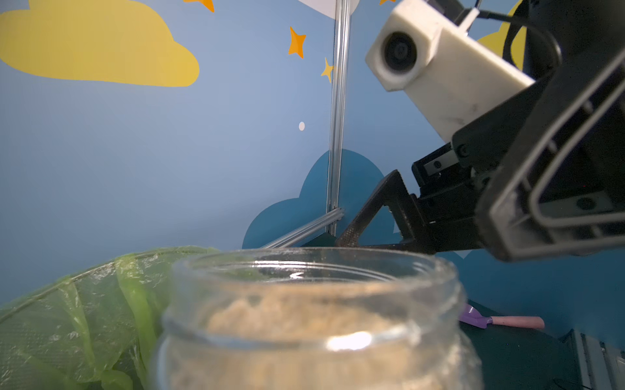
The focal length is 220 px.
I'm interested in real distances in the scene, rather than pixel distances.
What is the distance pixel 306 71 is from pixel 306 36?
0.237ft

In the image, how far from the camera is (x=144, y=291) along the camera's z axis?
0.911 feet

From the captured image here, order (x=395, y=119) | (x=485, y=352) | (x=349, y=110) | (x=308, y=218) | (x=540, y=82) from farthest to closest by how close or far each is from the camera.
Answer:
(x=308, y=218) → (x=349, y=110) → (x=395, y=119) → (x=485, y=352) → (x=540, y=82)

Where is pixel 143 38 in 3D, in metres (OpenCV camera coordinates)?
(-0.260, -0.255, 0.346)

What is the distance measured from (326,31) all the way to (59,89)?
22.79 inches

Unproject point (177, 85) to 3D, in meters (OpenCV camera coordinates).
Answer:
(-0.237, -0.213, 0.396)

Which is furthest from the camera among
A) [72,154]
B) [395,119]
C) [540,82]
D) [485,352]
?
[395,119]

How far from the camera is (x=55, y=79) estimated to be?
0.298 metres

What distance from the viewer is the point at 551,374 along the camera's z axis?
45.2 cm

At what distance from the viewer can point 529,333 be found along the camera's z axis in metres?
0.534

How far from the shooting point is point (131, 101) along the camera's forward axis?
35.9 centimetres

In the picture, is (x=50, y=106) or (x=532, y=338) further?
(x=532, y=338)

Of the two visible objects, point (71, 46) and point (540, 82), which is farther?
point (71, 46)

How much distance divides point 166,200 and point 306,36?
50.5 centimetres

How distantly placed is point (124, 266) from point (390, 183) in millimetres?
317

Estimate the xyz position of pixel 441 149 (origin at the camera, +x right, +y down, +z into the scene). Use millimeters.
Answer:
(96, -41, 158)

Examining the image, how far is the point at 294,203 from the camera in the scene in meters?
0.726

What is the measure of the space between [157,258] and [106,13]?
33.4 cm

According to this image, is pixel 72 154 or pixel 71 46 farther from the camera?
pixel 72 154

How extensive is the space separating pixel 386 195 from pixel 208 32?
1.503ft

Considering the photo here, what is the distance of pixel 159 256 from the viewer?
0.289 metres

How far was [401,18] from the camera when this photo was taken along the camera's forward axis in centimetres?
11.4

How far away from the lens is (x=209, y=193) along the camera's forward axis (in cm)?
50.6
